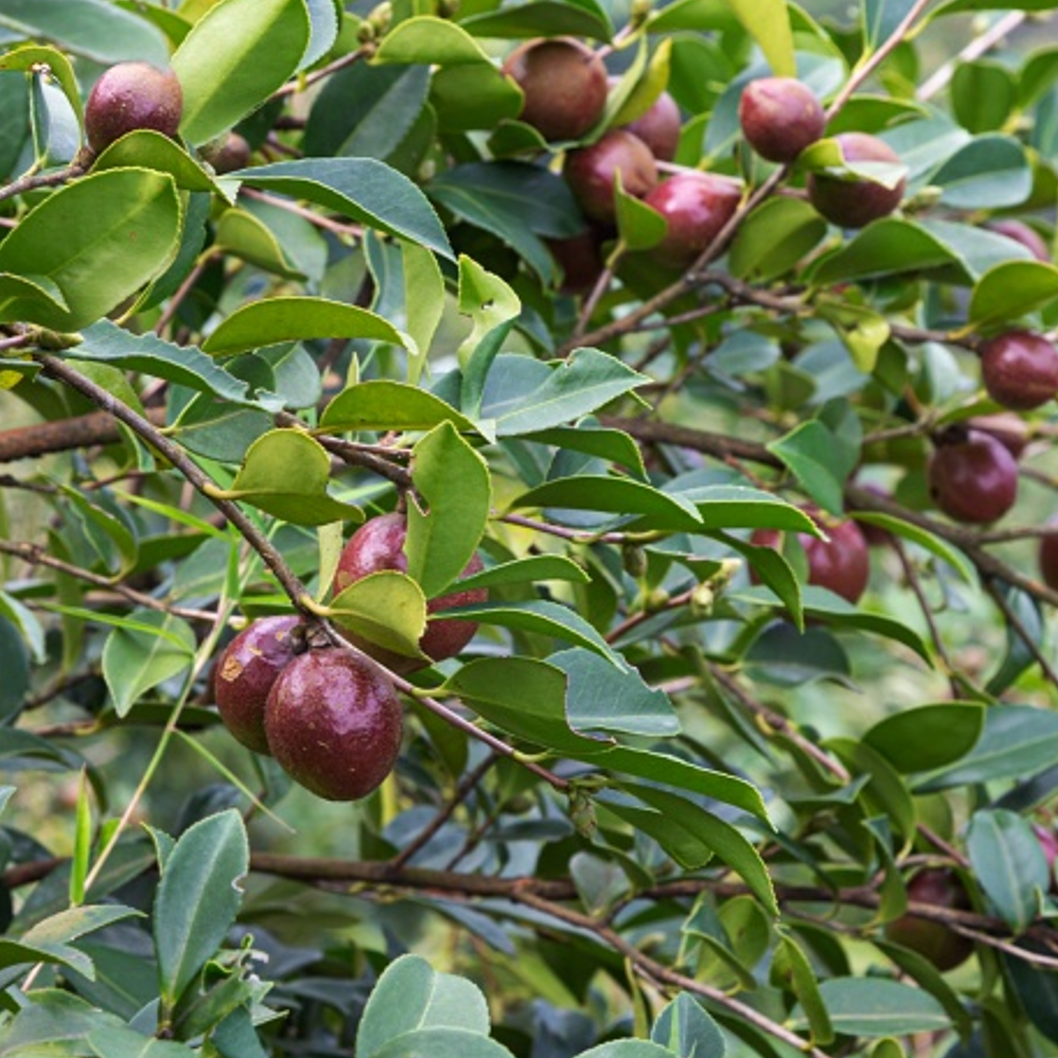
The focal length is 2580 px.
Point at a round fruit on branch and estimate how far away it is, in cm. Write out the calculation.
Pixel: (334, 723)
Edges: (309, 654), (359, 797)
Size in pixels = sqrt((359 - 309)^2 + (797 - 654)^2) = 151 px
Physical size ≈ 3.5 cm
Depth = focal length * physical size / size in pixels = 2580 * 3.5 / 151 = 59.8 cm
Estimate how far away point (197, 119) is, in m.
0.62
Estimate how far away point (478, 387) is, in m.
0.62
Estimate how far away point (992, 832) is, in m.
0.81
